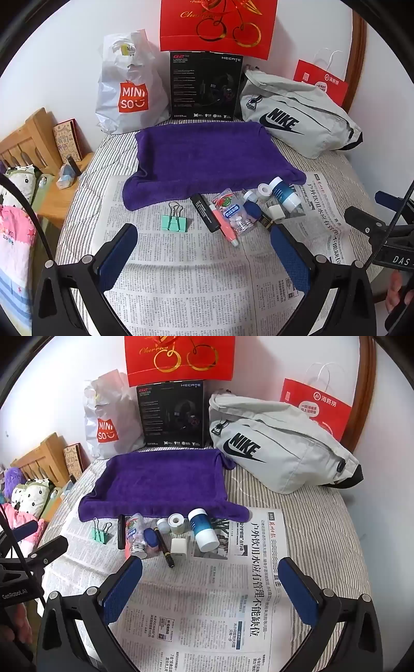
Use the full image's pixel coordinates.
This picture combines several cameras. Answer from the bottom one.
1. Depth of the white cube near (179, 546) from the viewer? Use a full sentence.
From where the picture was taken, the white cube near (179, 546) is about 25.6 cm away.
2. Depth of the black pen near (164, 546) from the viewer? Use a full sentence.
From where the picture was taken, the black pen near (164, 546) is about 25.7 cm away.
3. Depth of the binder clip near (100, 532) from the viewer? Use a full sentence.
From where the picture was taken, the binder clip near (100, 532) is about 27.0 cm away.
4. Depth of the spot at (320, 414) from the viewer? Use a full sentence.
From where the picture was taken, the spot at (320, 414) is about 32.2 cm away.
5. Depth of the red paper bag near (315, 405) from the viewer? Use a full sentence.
From where the picture was taken, the red paper bag near (315, 405) is about 30.5 cm away.
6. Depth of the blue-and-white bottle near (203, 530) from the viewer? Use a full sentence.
From where the picture was taken, the blue-and-white bottle near (203, 530) is about 26.5 cm away.
